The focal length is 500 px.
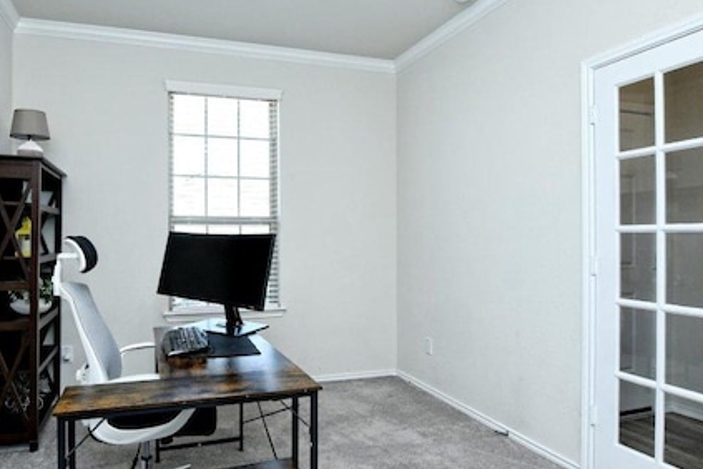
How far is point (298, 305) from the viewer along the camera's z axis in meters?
4.28

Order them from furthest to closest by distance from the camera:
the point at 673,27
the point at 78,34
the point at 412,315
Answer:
1. the point at 412,315
2. the point at 78,34
3. the point at 673,27

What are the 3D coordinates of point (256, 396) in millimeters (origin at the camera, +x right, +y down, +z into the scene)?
(-320, 540, 1661)

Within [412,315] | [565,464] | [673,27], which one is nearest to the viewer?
[673,27]

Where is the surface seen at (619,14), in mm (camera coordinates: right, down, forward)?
(1280, -1069, 2600)

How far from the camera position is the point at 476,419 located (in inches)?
140

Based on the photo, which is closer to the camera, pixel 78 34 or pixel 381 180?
pixel 78 34

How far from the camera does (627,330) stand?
262 centimetres

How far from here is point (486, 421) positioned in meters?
3.48

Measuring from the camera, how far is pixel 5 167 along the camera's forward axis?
2688mm

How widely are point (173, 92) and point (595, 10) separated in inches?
115

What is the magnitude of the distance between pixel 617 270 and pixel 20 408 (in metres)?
3.30

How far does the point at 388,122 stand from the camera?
4635 millimetres

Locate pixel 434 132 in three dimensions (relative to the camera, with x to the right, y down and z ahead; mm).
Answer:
(639, -810, 4088)

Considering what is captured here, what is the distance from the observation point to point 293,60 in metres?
4.27

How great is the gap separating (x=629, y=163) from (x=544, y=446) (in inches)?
64.1

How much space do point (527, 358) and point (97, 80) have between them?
3.58 meters

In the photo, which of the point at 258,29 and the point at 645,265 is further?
the point at 258,29

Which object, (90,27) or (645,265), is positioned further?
(90,27)

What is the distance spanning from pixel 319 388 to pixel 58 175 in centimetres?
262

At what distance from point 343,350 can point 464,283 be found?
131 centimetres

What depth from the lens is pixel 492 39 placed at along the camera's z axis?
11.3 feet

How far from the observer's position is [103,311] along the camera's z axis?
3680 millimetres
